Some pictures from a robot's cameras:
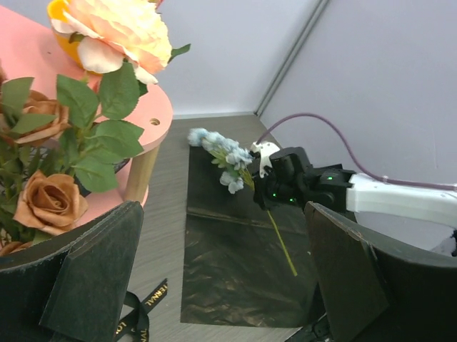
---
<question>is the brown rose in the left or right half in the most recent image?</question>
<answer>left</answer>
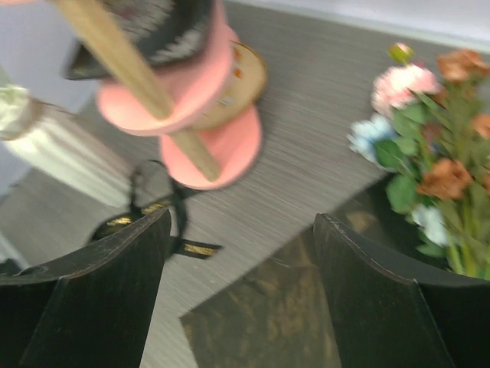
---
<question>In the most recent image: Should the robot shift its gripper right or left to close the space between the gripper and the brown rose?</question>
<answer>right</answer>
